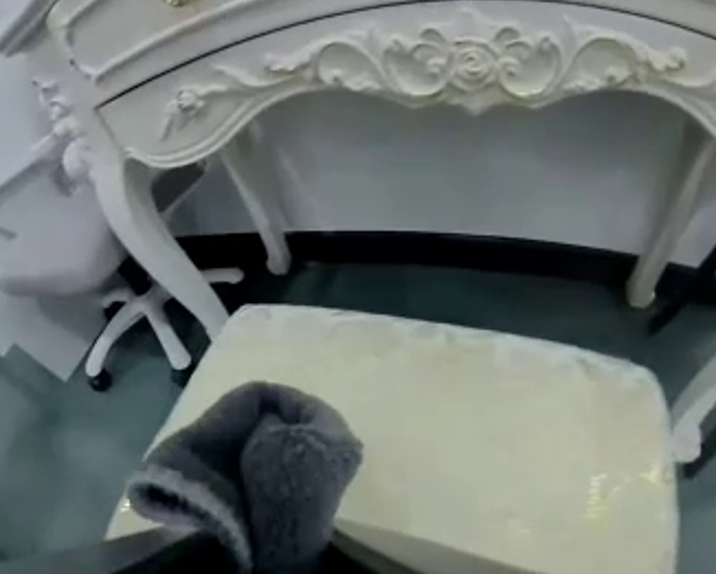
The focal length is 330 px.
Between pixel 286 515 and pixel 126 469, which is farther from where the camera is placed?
pixel 126 469

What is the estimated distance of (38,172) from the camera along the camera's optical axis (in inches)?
26.37

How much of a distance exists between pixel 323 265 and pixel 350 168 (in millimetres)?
301

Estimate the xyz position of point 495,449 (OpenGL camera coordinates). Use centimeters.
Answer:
(7.8, -8.3, -16.7)

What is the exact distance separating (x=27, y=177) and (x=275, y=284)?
31.43 inches

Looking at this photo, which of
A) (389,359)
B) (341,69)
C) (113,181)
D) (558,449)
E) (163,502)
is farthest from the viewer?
(113,181)

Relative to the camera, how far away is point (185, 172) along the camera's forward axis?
68.9cm

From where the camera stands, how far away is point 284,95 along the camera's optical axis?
0.29 m

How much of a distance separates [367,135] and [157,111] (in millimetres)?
511

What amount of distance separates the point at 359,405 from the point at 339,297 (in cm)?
69.8

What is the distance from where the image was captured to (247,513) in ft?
0.21

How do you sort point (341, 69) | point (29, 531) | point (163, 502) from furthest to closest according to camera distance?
point (29, 531), point (341, 69), point (163, 502)

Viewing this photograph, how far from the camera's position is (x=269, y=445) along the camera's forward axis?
0.07m

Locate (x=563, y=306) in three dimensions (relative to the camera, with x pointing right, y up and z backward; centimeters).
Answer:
(49.9, -3.2, -79.0)

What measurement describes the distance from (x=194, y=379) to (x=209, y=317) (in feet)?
1.40

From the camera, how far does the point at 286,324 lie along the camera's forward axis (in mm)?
248

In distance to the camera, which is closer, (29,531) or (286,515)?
(286,515)

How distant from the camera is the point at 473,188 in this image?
0.77 metres

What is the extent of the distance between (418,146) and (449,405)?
655 millimetres

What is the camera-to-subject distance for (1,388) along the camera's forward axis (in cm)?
76.3

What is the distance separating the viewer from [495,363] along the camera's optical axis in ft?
0.68

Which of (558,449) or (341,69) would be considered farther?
(341,69)

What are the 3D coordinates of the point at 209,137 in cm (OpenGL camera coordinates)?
(-14.2, 15.9, -31.2)
